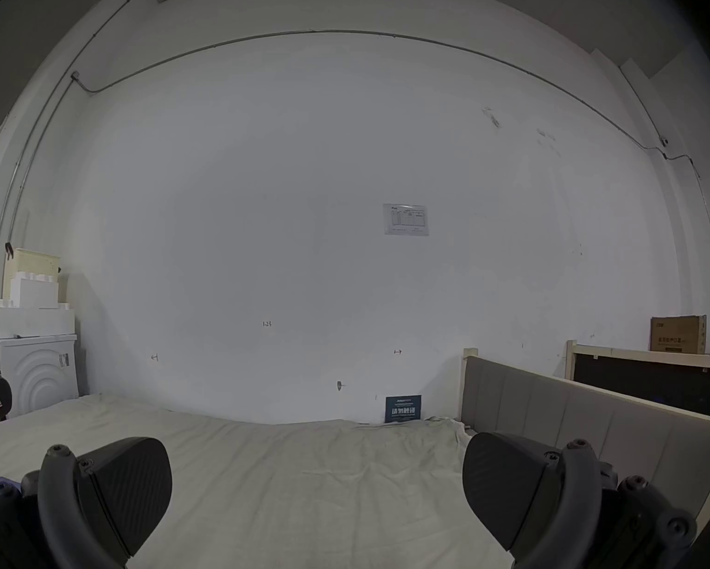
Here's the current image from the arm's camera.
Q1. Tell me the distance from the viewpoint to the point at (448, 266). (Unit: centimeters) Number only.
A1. 127

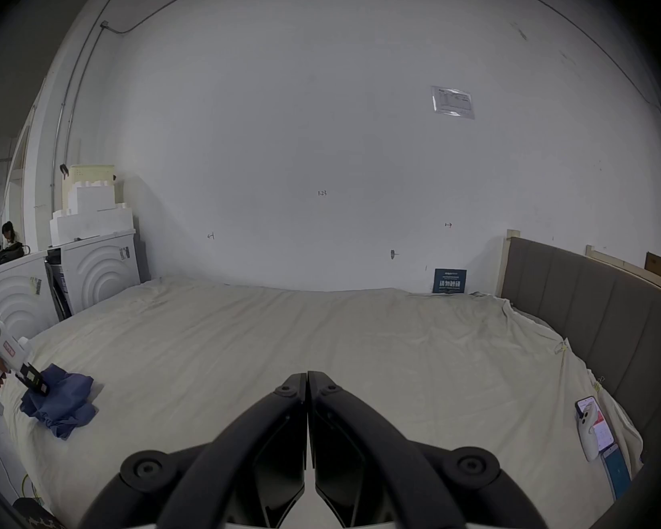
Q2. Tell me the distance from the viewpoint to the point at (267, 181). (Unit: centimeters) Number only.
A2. 106

